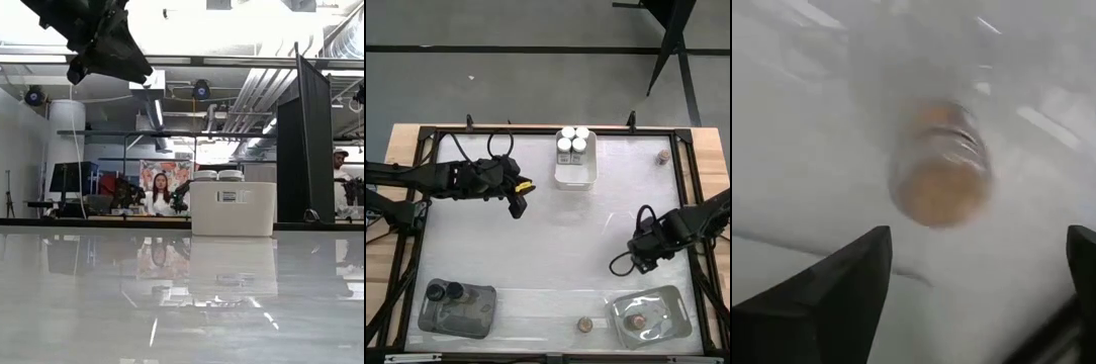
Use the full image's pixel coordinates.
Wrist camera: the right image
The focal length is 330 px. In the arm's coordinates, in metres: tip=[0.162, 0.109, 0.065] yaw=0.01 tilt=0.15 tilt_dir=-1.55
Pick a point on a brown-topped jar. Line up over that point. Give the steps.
Brown-topped jar: pixel (937, 174)
Where the gripper would land: (976, 198)
Offset right in the picture ~ -0.016 m
Offset up in the picture ~ 0.012 m
Picture right, in the arm's axes = (cos(yaw), sin(yaw)) = (cos(0.01), sin(0.01)) = (1.000, 0.010)
Picture up, in the arm's axes = (-sin(yaw), cos(yaw)) = (-0.010, 1.000)
Move = offset right * picture right + offset up * picture up = -0.016 * (1.000, 0.010) + 0.012 * (-0.010, 1.000) = (-0.016, 0.012) m
New position = tip + move = (0.162, 0.109) + (-0.016, 0.012) = (0.146, 0.121) m
Distance to move = sqrt((-0.016)**2 + 0.012**2) = 0.02000 m
Already lined up (within 0.02 m)? 0.02000 >= 0.02, so no
